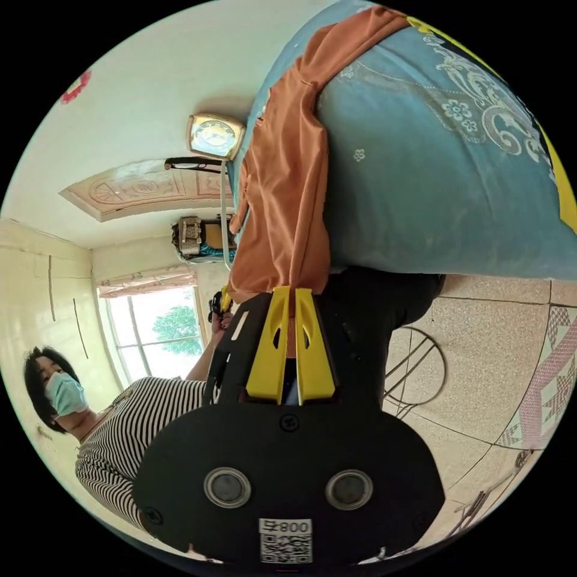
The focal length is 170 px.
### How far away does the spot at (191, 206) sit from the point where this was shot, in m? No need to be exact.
1.78 m.

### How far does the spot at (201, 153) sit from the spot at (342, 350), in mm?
I'd say 1402 mm.

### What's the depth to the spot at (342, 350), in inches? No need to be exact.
Depth: 3 in.

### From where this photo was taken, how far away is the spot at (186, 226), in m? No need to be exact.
Roughly 1.98 m.

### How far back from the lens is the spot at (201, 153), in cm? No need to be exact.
Somewhere near 82 cm.

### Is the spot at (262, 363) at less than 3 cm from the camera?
no

